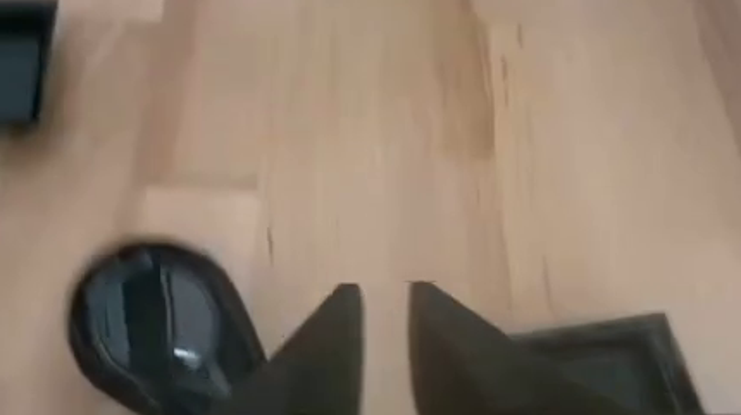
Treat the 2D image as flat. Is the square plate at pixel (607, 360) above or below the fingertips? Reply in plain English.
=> In the 2D image, the square plate at pixel (607, 360) is below the fingertips.
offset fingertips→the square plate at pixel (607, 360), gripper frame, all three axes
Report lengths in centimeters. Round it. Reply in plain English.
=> Roughly 8cm to the right, 6cm down and 6cm forward.
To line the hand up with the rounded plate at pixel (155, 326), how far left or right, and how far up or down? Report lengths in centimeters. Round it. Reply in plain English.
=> Adjust 7cm to the left and 4cm down.
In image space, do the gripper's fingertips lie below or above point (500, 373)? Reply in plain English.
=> In the picture, the gripper's fingertips are above point (500, 373).
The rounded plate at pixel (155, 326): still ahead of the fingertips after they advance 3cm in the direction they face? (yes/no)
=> yes
